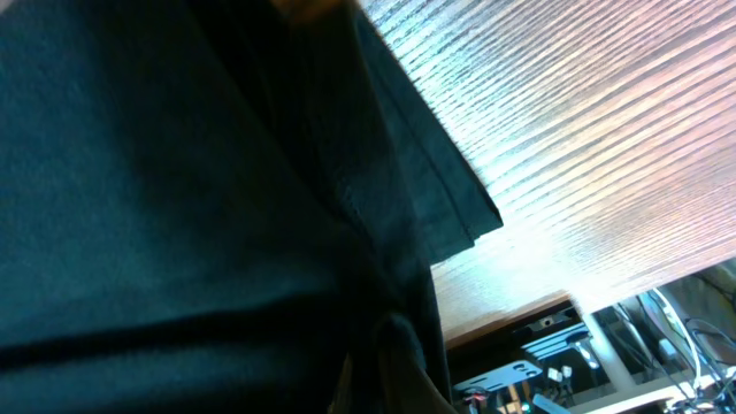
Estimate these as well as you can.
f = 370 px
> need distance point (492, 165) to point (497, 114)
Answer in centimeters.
about 2.6 centimeters
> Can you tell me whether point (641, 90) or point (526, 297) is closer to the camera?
point (641, 90)
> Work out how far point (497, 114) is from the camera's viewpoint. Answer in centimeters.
about 13.6 centimeters
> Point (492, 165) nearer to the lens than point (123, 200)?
no
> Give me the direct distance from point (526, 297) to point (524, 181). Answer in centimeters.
about 13.7 centimeters
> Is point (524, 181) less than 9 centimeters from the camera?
no
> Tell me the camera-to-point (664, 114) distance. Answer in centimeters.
about 15.3 centimeters
